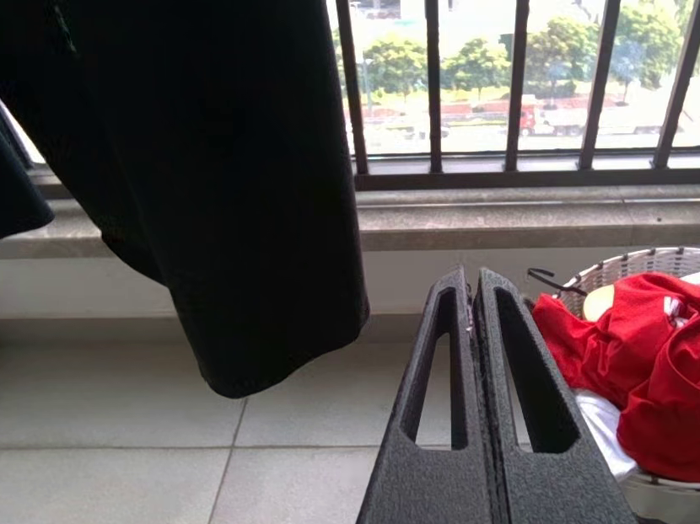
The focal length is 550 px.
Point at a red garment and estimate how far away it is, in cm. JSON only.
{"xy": [663, 356], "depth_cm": 49.4}
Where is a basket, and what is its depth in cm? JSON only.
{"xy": [697, 516], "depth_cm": 55.3}
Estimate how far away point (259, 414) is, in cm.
99.9
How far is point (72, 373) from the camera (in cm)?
108.2
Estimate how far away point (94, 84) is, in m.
0.257
